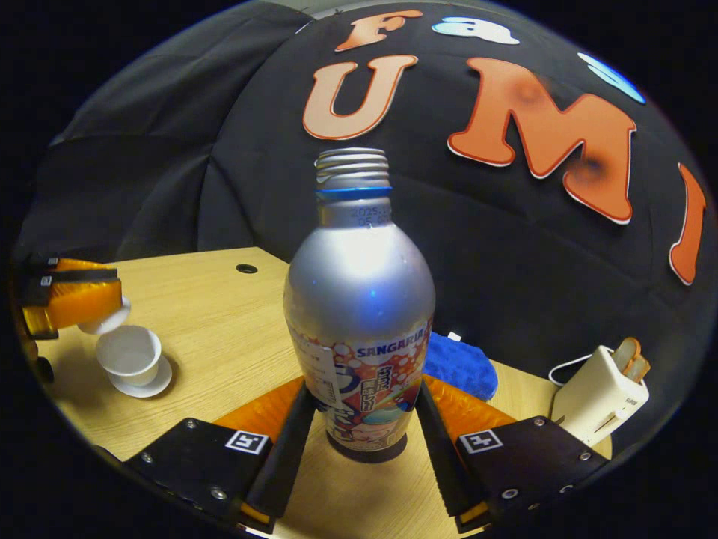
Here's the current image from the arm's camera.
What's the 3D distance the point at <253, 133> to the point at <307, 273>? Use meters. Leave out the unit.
0.796

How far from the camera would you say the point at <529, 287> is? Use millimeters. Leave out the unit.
325

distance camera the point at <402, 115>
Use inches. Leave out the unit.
14.4

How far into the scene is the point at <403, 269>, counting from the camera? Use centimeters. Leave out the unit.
7.8

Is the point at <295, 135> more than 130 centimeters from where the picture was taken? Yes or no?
No

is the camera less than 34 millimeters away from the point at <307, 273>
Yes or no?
No

